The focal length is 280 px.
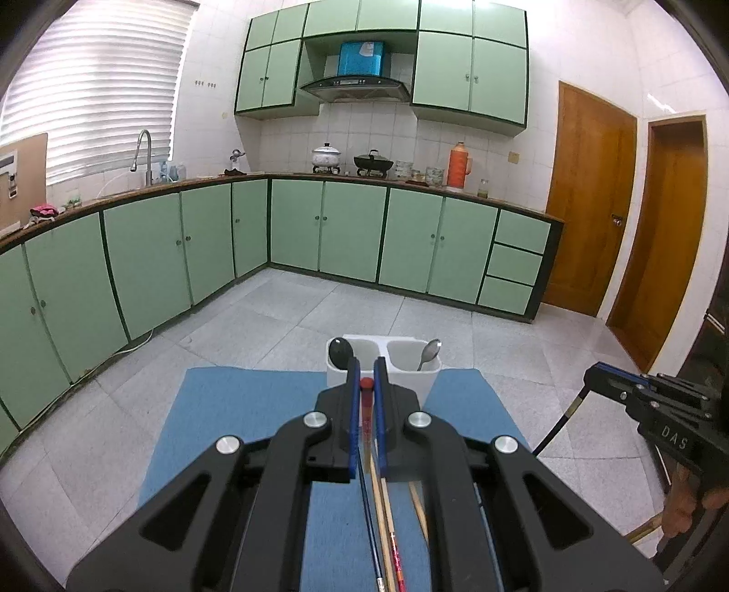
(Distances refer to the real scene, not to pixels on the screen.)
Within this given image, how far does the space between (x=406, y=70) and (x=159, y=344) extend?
2629mm

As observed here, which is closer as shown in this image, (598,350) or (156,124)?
(156,124)

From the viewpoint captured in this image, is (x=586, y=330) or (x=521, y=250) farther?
(x=586, y=330)

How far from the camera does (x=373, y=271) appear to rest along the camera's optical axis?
1.989 meters

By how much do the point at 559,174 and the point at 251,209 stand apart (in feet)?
8.003

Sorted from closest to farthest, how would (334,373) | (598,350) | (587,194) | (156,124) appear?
(334,373) < (156,124) < (598,350) < (587,194)

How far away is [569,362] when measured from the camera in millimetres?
1394

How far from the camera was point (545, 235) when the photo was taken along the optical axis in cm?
151.3

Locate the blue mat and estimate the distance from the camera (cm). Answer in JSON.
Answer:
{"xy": [237, 410], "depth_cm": 37.9}

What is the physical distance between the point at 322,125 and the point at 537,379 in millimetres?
2534

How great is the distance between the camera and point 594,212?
5.701 ft

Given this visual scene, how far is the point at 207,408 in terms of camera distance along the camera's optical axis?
0.370 meters

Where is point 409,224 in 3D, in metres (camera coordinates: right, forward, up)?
(0.280, 1.773, 0.490)

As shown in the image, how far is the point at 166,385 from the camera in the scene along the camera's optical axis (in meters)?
0.943

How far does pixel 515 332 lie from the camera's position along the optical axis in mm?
1685

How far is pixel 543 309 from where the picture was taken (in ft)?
6.800

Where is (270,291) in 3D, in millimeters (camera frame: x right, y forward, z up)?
(-655, 1848, 53)

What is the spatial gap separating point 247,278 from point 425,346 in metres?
1.907
